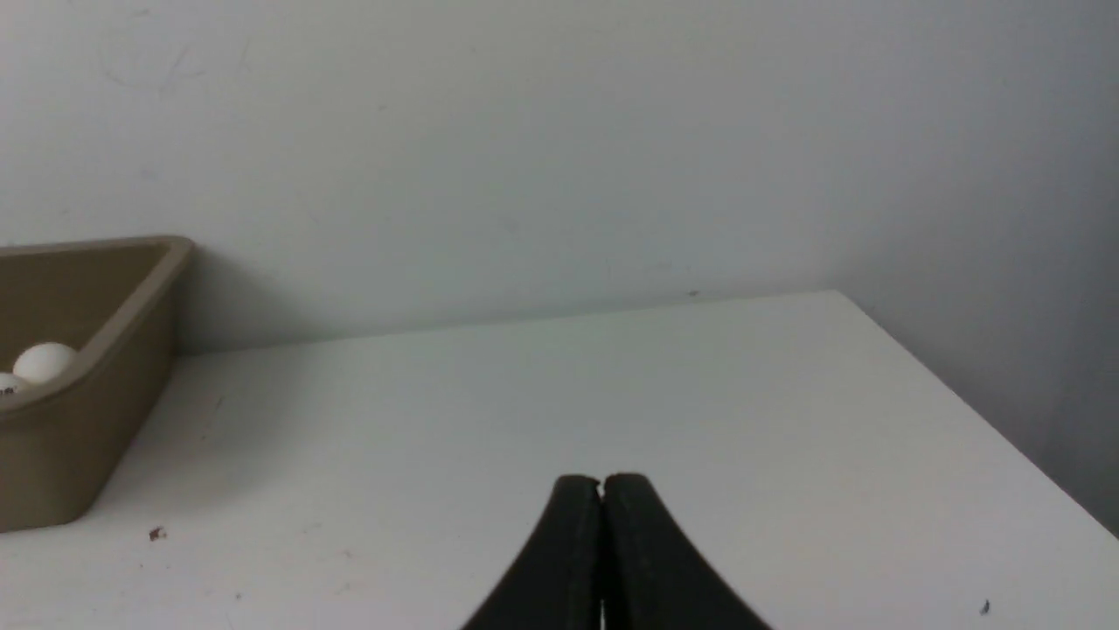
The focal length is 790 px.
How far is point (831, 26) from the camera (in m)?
0.538
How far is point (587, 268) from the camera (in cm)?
59.7
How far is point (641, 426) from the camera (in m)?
0.468
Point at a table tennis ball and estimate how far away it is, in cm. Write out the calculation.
Location: (45, 360)
Endpoints: (24, 380), (61, 344)
Apparent size = sqrt((61 - 24)**2 + (380 - 344)**2) = 52 px
Physical size ~ 3.1 cm
Depth = focal length * physical size / apparent size = 790 * 3.1 / 52 = 47.1 cm
